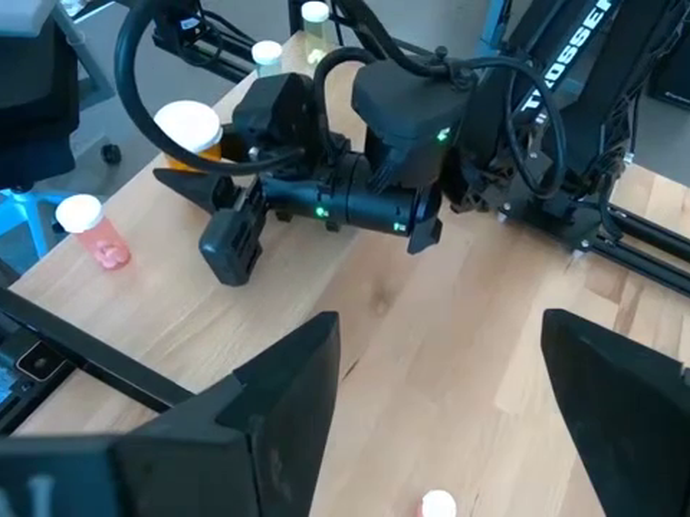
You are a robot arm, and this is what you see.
shift to point the gripper at the cap at pixel [186, 119]	left by 17.5 cm; up by 2.9 cm
the pink bottle at pixel [84, 221] lateral offset from the gripper axis	left by 22.5 cm
end effector approach distance the cap at pixel [186, 119]	27.0 cm
